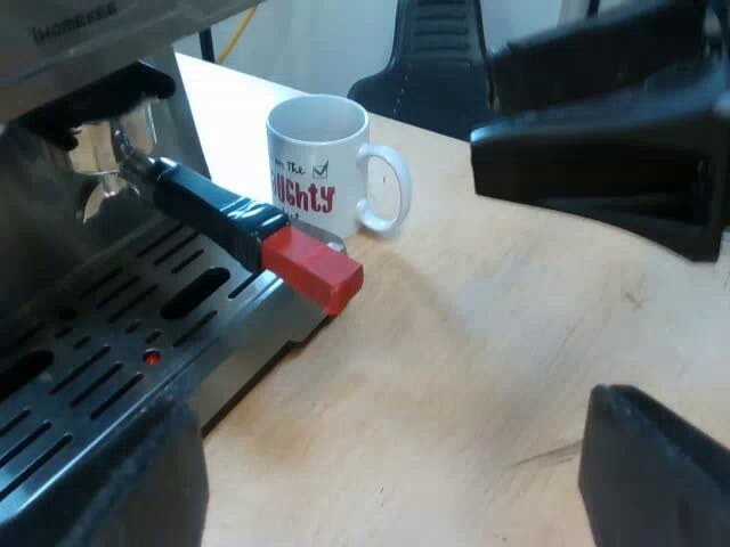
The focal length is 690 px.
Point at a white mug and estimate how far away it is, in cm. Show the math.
Pixel: (321, 148)
Opposite edges: (333, 96), (345, 236)
Size in the image = sqrt((345 - 333)^2 + (236 - 96)^2) = 141 px
Actual size: about 11.4 cm
Depth = focal length * actual size / size in the image = 690 * 11.4 / 141 = 55.8 cm
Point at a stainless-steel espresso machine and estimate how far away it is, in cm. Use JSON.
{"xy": [138, 325], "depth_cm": 41.8}
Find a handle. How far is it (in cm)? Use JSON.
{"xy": [234, 221], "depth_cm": 31.8}
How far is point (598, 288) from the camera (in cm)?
53.8
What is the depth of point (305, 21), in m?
1.420
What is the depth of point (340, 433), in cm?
42.8
